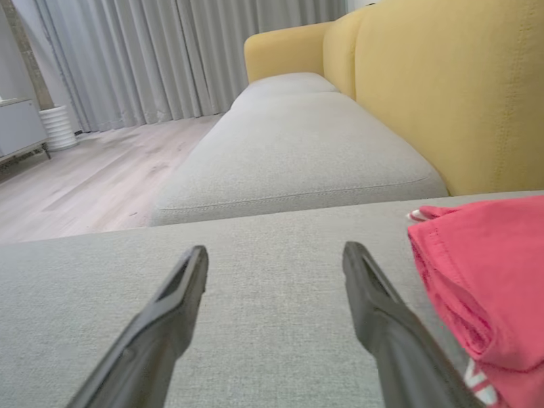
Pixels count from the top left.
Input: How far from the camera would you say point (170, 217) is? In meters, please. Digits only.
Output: 0.596
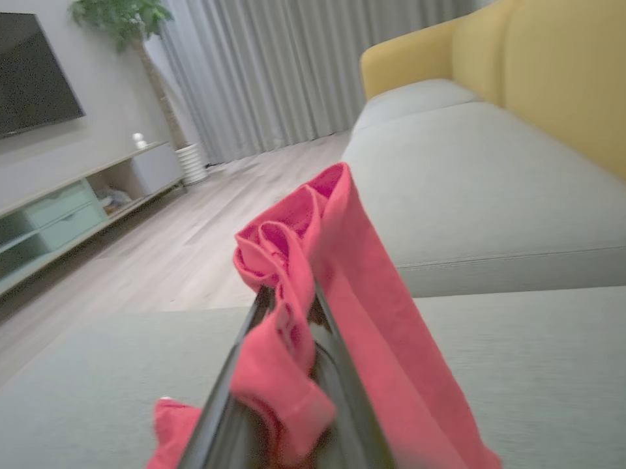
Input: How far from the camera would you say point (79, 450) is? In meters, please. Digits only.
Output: 0.261
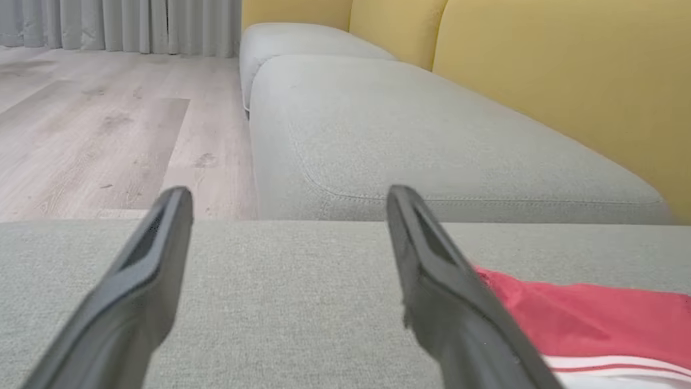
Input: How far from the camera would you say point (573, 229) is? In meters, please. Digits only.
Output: 0.502
